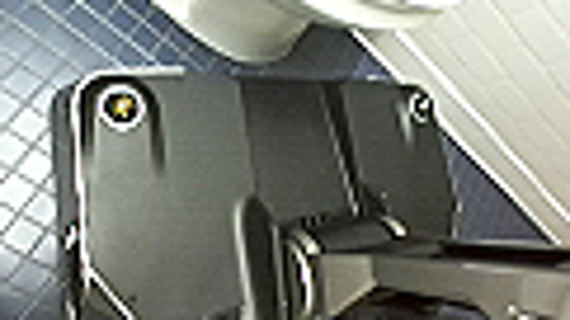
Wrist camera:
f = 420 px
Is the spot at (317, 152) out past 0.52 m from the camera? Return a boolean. True
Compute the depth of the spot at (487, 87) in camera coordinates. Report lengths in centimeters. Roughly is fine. Its depth is about 106 cm.
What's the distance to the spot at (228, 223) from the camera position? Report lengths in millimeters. Around 586 mm.
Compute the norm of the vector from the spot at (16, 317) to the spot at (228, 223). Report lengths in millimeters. 410 mm or so.
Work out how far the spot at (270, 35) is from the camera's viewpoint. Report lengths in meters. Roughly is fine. I'd estimate 0.90 m.
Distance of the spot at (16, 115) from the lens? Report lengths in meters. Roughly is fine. Its depth is about 0.73 m.
